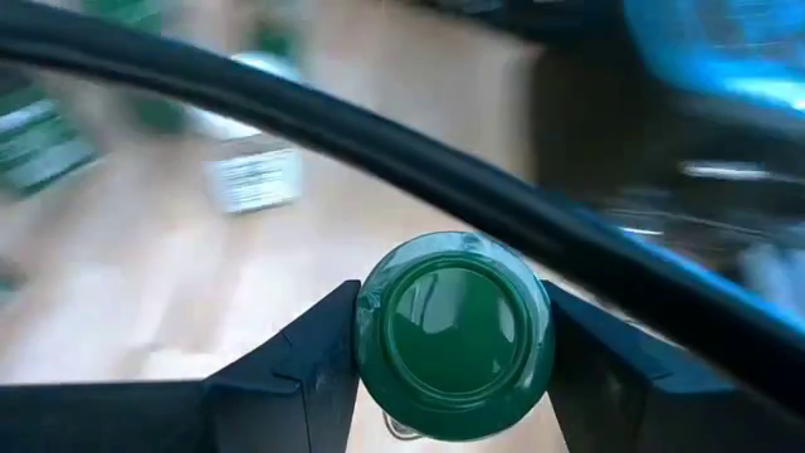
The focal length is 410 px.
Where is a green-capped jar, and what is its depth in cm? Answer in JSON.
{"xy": [453, 330], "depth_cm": 8.0}
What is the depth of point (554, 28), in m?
0.343
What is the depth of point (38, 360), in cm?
23.2
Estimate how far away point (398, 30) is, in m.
0.432
